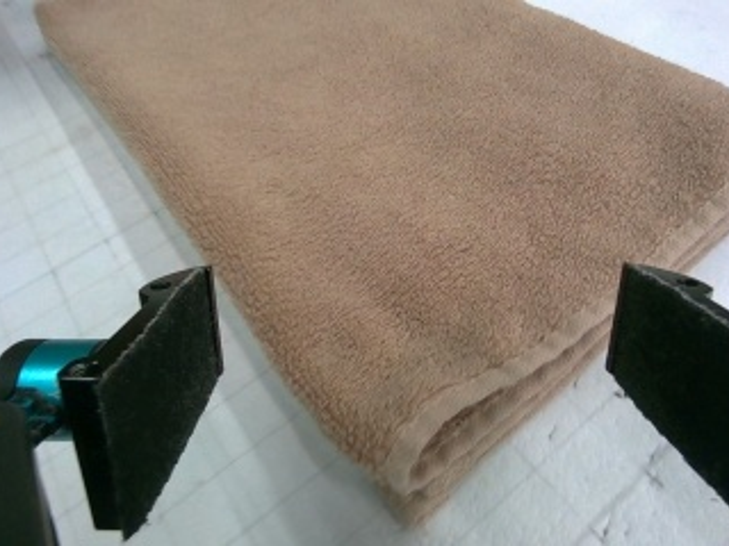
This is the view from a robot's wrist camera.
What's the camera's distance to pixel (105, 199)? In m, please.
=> 0.226 m
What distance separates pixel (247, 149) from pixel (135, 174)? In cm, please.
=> 7.2 cm
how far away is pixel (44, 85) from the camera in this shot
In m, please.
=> 0.288 m
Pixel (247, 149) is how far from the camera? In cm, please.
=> 19.8 cm
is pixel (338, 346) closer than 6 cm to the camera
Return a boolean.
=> False
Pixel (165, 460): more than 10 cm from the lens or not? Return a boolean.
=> False
